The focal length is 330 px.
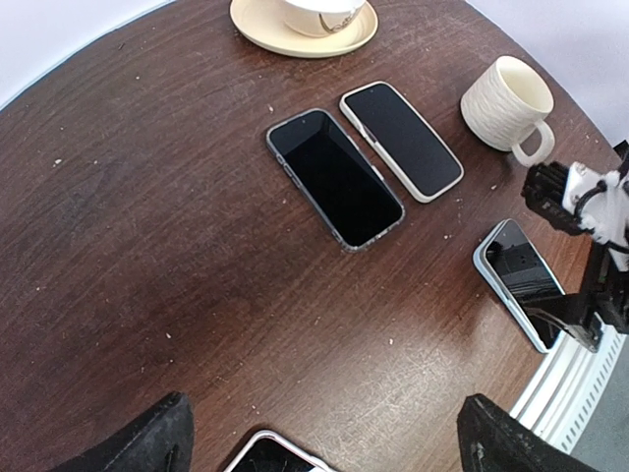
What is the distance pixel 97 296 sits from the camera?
0.252 m

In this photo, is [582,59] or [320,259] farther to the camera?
[582,59]

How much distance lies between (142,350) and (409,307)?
24.3 centimetres

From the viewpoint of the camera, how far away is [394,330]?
28.8 centimetres

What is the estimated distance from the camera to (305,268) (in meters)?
0.292

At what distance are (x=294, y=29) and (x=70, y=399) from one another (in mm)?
475

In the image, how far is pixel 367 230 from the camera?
0.303m

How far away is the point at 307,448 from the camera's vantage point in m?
0.245

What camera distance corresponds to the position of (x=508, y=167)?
0.372m

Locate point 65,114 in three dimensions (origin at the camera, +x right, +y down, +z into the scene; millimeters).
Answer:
(-313, -160, 297)

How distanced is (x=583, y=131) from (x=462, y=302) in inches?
17.37

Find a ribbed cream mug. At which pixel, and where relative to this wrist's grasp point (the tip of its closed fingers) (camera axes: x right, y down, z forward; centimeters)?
(506, 103), offset (20.6, -21.3, 21.8)

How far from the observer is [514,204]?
35.6cm

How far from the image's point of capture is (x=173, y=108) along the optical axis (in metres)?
0.319

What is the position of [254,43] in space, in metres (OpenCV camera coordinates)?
(-0.089, -0.259, 0.365)

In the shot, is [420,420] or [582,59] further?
[582,59]

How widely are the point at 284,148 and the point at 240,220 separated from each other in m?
0.083
